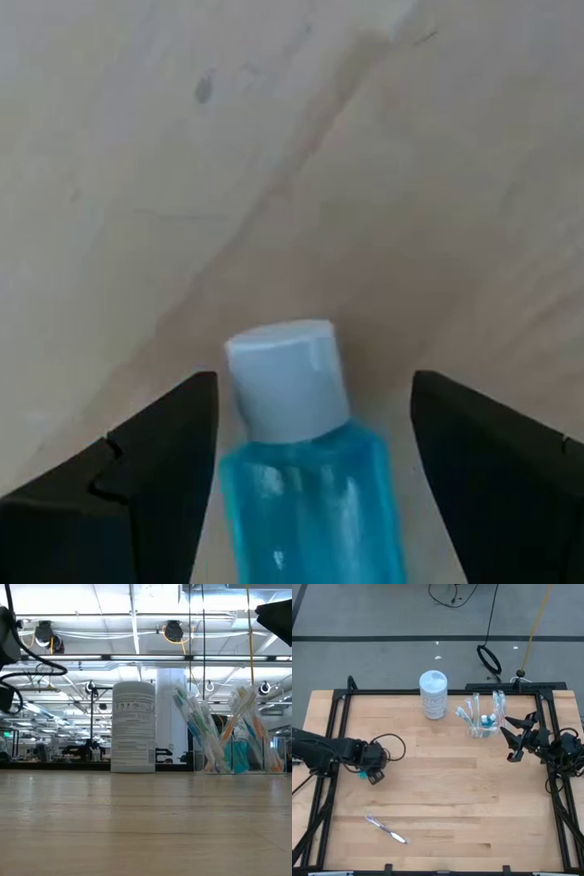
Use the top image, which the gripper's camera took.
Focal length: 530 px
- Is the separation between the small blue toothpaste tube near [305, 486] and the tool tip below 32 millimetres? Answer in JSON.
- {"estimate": true}
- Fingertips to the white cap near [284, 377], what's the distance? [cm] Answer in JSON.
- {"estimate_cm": 0.7}
